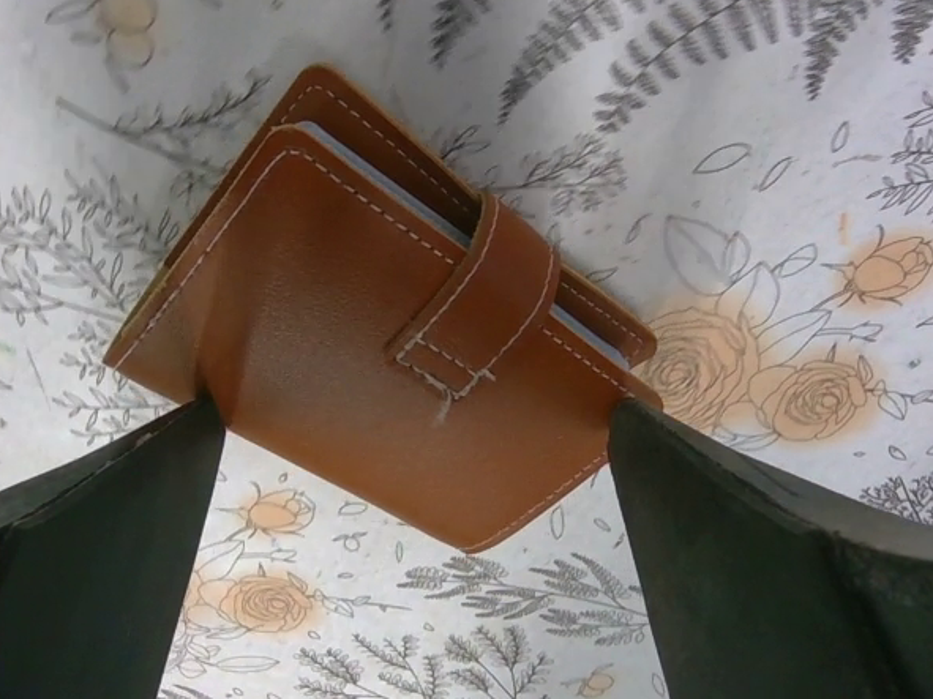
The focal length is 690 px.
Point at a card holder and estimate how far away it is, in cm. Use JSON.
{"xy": [392, 336], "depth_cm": 13.3}
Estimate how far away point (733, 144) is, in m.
0.15
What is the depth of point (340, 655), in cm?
22.8
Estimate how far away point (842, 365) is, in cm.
17.9
